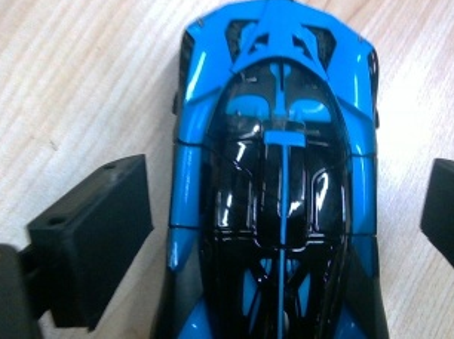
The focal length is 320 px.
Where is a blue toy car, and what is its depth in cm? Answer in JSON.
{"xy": [273, 265], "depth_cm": 8.7}
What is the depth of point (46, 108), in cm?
12.1
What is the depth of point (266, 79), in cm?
10.3
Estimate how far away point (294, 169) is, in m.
0.09
